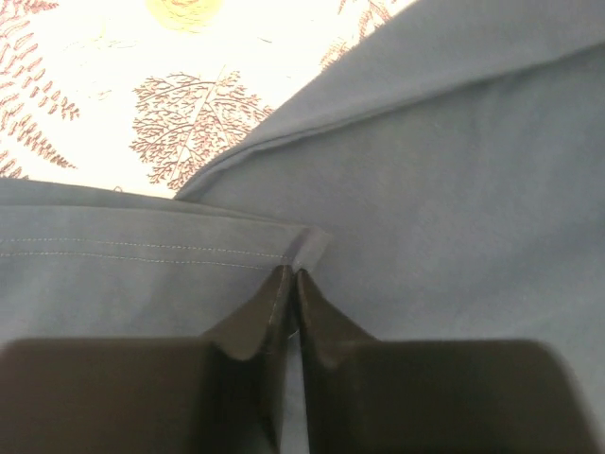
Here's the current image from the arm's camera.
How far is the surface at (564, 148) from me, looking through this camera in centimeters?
14.9 centimetres or so.
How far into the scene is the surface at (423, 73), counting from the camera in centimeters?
Looks like 13.9 centimetres.
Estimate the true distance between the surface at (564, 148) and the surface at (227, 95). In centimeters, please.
About 14.0 centimetres, straight-line.
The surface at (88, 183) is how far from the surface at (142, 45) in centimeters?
About 6.2 centimetres apart.
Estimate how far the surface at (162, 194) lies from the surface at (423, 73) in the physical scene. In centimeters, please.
Roughly 11.6 centimetres.
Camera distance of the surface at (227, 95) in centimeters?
The camera is 15.4 centimetres from the surface at (227, 95).
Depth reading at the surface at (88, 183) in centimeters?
Estimated at 15.9 centimetres.
